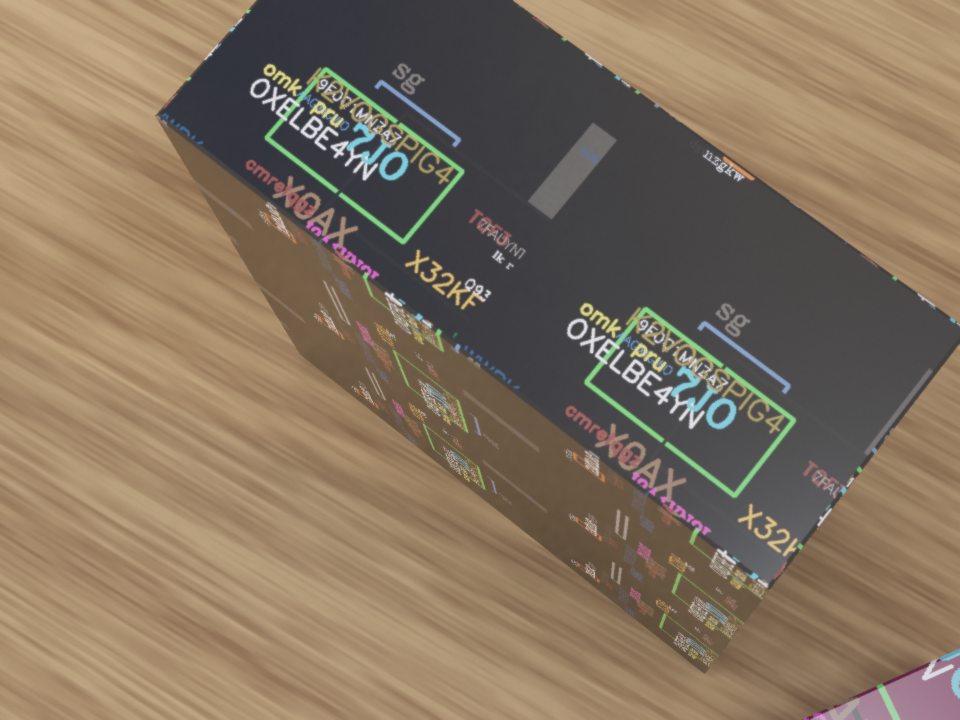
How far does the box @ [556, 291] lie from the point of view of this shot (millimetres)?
366
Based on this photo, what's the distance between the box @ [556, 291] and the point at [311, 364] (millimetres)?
216
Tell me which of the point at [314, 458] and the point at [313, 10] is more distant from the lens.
point at [314, 458]
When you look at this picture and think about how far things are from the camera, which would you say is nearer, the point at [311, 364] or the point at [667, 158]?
point at [667, 158]
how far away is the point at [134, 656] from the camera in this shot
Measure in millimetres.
553
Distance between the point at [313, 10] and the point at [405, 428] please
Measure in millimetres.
183
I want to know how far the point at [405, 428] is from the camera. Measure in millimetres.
542
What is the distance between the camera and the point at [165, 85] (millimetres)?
595
